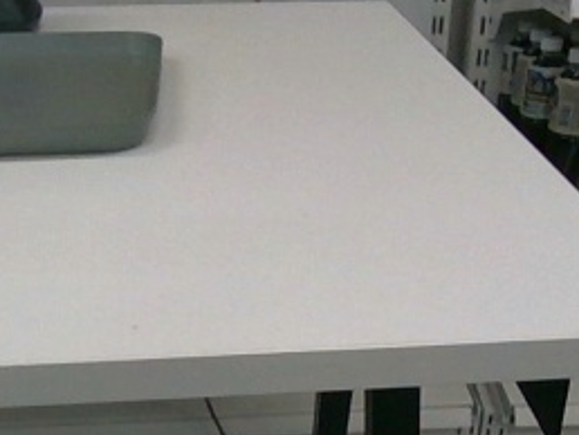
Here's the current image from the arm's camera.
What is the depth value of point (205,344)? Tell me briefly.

Somewhere near 36.1 centimetres.

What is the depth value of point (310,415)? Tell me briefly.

Somewhere near 128.1 centimetres.

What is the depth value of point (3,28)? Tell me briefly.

Somewhere near 84.1 centimetres.

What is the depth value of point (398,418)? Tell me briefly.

Somewhere near 63.8 centimetres.

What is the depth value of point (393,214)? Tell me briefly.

Somewhere near 48.0 centimetres.

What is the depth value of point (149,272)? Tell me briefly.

Somewhere near 41.9 centimetres.

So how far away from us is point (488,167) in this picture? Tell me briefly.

Close to 54.2 centimetres.

